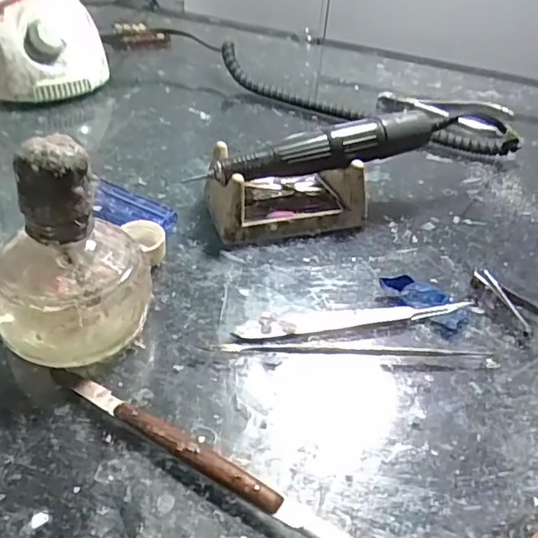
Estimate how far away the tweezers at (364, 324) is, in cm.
30.3
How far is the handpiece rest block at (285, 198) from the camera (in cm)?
36.9
